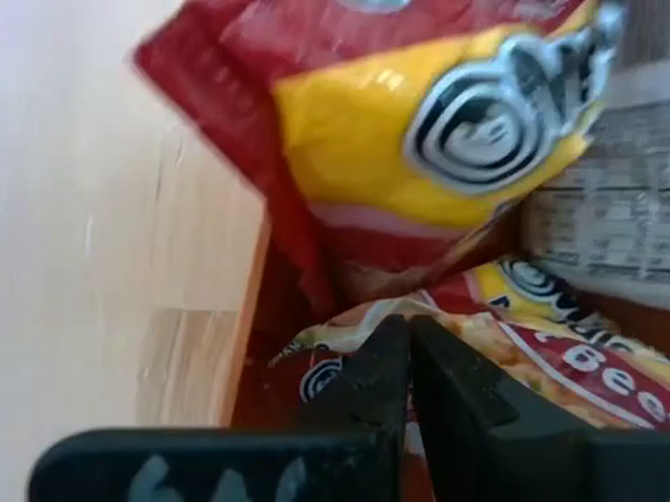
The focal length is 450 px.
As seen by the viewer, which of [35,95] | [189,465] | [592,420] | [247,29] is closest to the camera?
[189,465]

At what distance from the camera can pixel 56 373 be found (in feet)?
0.424

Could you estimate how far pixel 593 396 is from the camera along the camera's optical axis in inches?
3.17

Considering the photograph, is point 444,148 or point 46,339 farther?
point 46,339

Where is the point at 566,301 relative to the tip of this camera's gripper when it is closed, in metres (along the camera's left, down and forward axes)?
(-0.047, -0.006, 0.014)

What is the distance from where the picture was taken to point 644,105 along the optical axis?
0.107 metres

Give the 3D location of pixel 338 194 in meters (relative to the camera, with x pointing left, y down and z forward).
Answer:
(-0.001, -0.009, 0.074)

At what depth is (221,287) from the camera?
0.462 feet

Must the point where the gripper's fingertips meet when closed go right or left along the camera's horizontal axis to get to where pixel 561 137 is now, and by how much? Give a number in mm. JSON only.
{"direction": "right", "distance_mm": 18}

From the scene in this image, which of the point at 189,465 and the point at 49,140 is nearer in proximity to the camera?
the point at 189,465

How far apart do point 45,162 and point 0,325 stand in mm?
45

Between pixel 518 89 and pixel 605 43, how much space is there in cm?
2.1

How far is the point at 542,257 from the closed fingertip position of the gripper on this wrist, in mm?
52

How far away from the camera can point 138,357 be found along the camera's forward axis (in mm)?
135

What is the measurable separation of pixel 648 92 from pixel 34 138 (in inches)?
6.22

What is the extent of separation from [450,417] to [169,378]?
9.6 centimetres

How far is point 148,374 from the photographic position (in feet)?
0.447

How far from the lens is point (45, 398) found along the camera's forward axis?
129mm

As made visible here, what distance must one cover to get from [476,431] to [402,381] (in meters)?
0.015

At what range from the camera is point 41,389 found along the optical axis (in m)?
0.129

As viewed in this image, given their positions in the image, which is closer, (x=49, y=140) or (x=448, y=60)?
(x=448, y=60)

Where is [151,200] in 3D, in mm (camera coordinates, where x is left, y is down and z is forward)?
(52, -15, 134)

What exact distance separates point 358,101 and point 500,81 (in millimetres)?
21

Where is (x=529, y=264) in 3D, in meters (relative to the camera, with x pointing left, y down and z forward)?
(-0.058, 0.004, 0.131)

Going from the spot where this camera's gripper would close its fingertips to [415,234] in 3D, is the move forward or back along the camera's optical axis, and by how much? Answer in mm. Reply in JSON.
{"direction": "back", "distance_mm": 24}

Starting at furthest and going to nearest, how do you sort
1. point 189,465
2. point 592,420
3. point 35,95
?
point 35,95 > point 592,420 > point 189,465

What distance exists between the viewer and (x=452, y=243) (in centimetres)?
9.1
